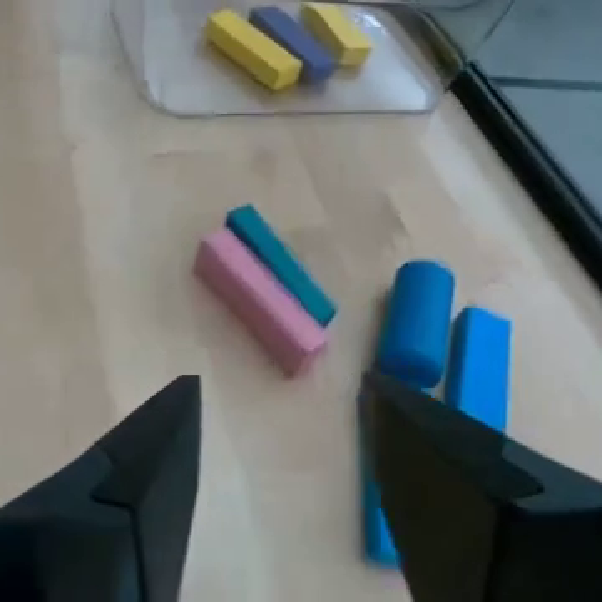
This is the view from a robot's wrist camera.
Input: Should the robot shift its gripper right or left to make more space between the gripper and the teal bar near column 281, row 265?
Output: Left
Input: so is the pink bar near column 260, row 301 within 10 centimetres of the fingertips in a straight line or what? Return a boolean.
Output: False
